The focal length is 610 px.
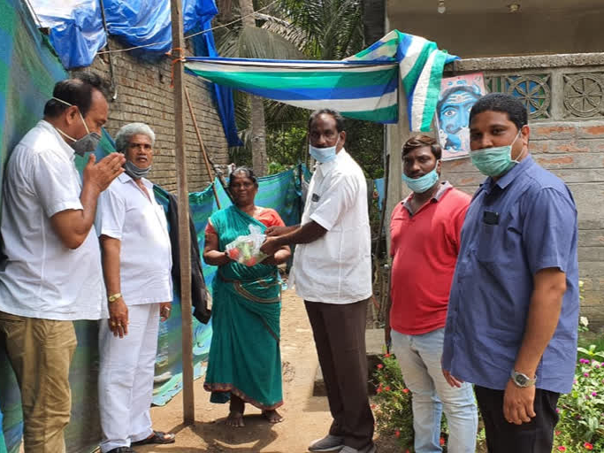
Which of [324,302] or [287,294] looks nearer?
[324,302]

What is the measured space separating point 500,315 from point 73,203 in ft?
5.44

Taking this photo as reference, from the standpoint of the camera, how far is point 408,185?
125 inches

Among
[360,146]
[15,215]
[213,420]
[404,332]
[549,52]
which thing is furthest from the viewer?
[360,146]

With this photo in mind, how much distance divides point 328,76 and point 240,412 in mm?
2614

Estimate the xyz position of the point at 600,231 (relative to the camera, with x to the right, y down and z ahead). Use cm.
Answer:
(229, 4, 473)

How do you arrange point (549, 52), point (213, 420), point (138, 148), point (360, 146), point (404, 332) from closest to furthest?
point (404, 332) < point (138, 148) < point (213, 420) < point (549, 52) < point (360, 146)

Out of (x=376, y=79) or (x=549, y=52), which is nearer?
(x=376, y=79)

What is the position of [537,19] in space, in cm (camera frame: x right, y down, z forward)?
(319, -280, 834)

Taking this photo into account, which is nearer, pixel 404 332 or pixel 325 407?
pixel 404 332

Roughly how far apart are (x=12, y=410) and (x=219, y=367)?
5.65 feet

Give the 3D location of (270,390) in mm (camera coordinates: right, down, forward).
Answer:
(-218, 1123, 4185)

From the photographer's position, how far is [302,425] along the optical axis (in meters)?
4.23

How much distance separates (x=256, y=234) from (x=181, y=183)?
0.64 m

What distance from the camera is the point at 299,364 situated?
5.93m

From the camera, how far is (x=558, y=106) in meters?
4.68

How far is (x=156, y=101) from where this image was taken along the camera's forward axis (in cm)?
803

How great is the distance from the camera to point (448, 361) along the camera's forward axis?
2268 mm

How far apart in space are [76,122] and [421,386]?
209 cm

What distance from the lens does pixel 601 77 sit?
15.3ft

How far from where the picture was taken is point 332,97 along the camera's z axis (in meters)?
4.95

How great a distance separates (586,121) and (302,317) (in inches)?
177

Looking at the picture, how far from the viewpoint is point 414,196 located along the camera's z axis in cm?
321
